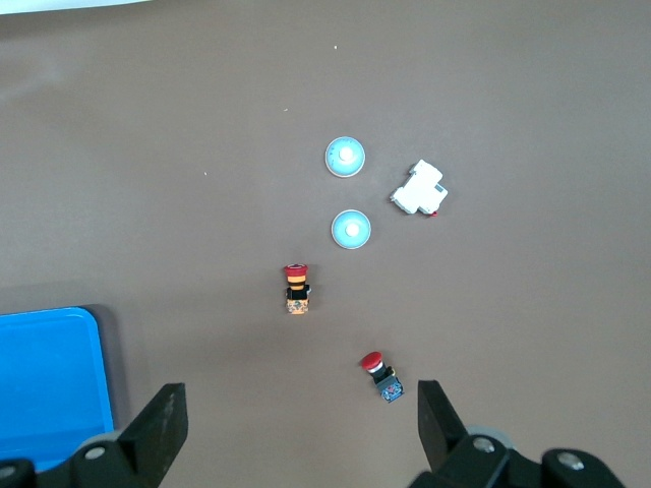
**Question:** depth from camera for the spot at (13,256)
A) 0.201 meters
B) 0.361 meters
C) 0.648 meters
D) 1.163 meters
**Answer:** C)

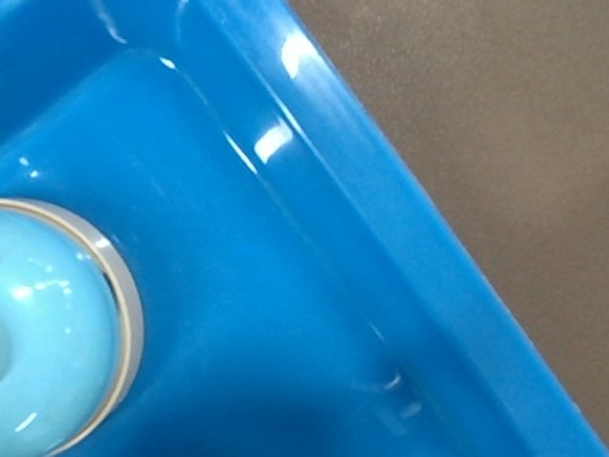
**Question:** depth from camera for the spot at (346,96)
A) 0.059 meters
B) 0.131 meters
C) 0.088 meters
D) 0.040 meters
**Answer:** B)

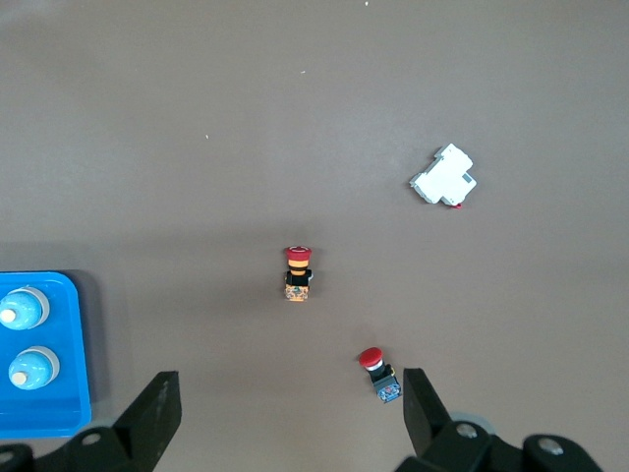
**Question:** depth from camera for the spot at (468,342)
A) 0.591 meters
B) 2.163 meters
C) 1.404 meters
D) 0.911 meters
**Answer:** A)

